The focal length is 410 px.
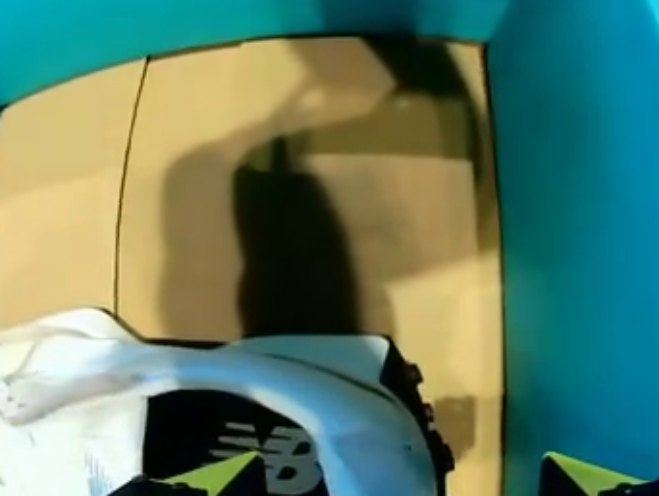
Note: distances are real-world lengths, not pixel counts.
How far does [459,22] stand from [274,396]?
0.710 feet

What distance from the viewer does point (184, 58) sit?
227 millimetres

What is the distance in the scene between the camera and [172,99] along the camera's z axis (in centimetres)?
22.3

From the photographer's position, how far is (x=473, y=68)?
217 mm

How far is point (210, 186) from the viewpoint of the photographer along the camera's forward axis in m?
0.21

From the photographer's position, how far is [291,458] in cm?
14.6

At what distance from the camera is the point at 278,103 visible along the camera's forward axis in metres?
0.22

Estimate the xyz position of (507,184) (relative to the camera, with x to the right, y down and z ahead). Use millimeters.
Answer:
(88, -34, 191)

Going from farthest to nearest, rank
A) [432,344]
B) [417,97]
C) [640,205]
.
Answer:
[417,97], [432,344], [640,205]

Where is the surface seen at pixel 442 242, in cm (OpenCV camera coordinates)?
(5.6, -0.3, 20.0)

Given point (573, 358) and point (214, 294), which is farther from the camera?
point (214, 294)

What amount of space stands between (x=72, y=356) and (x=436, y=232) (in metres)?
0.18

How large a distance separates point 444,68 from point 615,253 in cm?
15.8

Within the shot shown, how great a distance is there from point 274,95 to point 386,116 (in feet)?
0.21

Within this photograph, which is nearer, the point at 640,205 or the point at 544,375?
the point at 640,205

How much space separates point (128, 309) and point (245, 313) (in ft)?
0.23

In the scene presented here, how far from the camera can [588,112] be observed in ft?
0.38

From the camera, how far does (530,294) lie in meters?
0.17

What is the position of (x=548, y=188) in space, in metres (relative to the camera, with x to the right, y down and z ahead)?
(0.088, -0.027, 0.150)

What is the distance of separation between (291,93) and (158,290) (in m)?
0.13

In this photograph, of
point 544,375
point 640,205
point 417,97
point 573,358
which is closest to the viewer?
point 640,205

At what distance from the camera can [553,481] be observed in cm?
7.7
